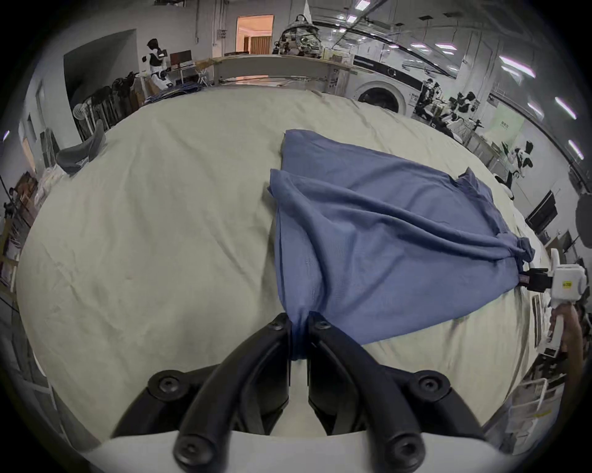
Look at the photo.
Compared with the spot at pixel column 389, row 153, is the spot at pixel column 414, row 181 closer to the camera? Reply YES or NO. YES
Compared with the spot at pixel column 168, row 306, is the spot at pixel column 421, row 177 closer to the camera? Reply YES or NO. NO
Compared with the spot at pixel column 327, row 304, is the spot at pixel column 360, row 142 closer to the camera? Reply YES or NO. NO
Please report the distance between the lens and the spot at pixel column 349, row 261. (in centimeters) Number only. 16
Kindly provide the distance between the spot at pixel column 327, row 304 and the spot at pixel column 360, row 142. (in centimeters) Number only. 32
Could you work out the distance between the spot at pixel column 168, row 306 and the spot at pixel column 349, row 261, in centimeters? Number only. 17
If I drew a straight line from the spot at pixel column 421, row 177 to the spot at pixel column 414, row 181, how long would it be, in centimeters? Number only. 4
